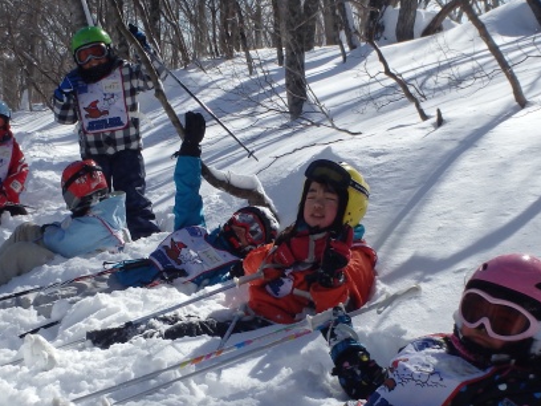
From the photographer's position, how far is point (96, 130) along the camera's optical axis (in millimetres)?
6182

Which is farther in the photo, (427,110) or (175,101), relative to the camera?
(175,101)

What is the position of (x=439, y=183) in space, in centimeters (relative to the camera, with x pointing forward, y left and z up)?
(448, -102, 11)

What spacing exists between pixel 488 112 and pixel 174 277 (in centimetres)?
275

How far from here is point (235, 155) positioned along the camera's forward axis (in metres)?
7.26

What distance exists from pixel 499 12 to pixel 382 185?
834 centimetres

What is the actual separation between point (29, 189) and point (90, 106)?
1586mm

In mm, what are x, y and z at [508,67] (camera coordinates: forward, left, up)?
(5517, -1736, 994)

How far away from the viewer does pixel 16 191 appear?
635cm

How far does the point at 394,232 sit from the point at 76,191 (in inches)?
99.7

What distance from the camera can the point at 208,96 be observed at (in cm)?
1236

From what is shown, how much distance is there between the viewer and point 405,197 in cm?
454

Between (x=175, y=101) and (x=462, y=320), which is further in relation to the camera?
(x=175, y=101)

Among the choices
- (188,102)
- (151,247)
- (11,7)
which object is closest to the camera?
(151,247)

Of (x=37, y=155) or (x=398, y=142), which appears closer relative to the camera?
(x=398, y=142)

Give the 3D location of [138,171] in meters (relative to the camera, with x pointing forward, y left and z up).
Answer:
(6.30, 1.18, 0.28)

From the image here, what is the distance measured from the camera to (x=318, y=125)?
6.46 m

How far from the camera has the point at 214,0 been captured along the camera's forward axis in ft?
64.2

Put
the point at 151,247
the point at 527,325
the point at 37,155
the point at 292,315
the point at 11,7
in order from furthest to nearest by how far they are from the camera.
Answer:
1. the point at 11,7
2. the point at 37,155
3. the point at 151,247
4. the point at 292,315
5. the point at 527,325

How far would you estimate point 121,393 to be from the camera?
2.85 metres

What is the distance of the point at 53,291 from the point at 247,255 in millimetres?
1213

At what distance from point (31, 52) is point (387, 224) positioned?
726 inches

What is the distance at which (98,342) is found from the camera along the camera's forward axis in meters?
3.41
